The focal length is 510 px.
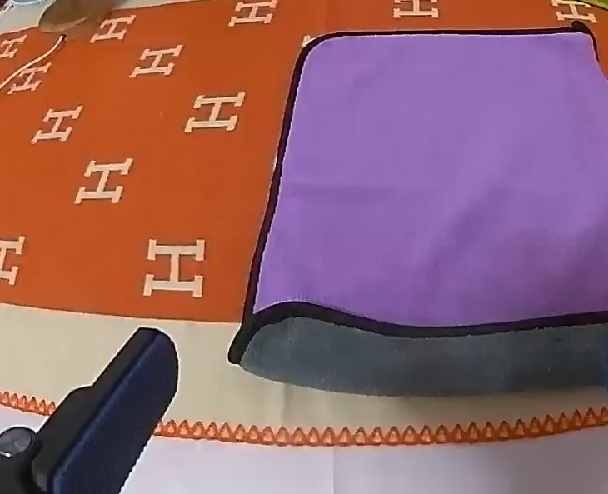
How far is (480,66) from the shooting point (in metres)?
0.42

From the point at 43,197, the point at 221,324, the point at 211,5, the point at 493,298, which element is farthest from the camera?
the point at 211,5

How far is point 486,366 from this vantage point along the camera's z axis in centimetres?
28.5

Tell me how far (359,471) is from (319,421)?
39 mm

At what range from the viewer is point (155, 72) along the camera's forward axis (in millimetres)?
481

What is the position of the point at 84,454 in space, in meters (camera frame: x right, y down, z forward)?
(-0.039, 0.036, 0.078)

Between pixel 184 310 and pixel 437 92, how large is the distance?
26.8 centimetres

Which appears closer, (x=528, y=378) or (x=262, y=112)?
(x=528, y=378)

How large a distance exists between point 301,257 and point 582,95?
278 millimetres

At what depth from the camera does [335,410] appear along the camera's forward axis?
0.995ft

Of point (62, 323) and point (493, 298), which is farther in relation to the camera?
point (62, 323)

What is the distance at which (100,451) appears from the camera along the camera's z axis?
0.273 feet

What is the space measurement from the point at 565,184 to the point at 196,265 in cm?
28.0

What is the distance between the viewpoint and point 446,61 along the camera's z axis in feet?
1.39

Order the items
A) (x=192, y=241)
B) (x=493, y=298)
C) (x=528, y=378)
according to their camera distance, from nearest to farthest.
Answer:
(x=528, y=378), (x=493, y=298), (x=192, y=241)

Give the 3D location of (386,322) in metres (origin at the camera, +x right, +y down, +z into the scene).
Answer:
(0.050, 0.048, 0.317)

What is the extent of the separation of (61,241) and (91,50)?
25.2 cm

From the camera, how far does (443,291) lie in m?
0.32

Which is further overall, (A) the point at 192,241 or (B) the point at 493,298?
(A) the point at 192,241

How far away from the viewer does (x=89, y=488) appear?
0.256ft

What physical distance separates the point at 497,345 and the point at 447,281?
0.06m

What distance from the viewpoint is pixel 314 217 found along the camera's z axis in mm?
366

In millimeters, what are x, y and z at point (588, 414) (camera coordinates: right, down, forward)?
(171, 110, 272)
